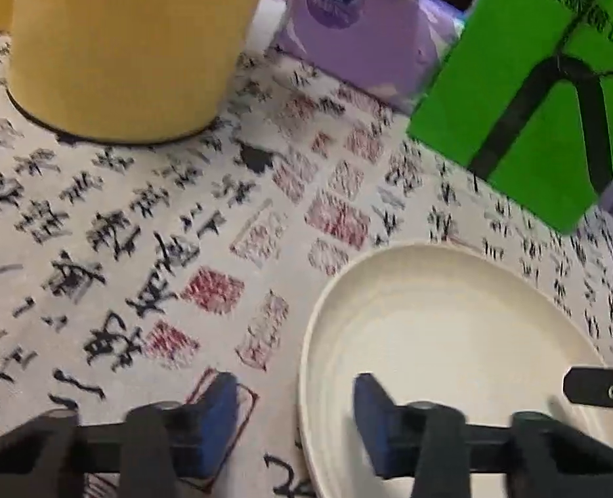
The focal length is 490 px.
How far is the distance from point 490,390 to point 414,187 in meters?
0.159

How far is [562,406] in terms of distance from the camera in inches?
8.22

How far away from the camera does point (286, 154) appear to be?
28.9cm

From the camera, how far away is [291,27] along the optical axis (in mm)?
387

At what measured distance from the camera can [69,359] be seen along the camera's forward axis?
15.7cm

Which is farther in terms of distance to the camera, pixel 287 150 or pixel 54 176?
pixel 287 150

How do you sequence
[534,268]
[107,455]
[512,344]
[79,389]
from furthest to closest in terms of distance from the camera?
[534,268] > [512,344] > [79,389] > [107,455]

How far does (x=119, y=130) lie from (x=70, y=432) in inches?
7.37

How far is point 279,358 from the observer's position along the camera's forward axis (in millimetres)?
194

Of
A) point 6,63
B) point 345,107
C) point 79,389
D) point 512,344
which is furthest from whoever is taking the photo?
point 345,107

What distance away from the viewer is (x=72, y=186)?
0.693 feet

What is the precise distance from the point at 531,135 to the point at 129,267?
0.315 meters

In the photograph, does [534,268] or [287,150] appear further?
[534,268]

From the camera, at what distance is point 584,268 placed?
14.42 inches

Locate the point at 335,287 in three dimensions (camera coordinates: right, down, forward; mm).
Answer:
(11, 15, 191)

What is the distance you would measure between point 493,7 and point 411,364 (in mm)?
271

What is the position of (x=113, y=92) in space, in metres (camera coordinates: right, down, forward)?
(-0.094, -0.077, 0.220)

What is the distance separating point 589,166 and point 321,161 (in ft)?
0.748

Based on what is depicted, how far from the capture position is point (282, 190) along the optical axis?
0.267 meters

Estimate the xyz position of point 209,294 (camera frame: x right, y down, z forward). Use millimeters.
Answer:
(-40, 19, 202)

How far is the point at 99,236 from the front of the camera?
0.646ft

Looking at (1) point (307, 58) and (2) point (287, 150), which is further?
(1) point (307, 58)

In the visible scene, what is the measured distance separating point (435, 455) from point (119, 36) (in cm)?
21.1
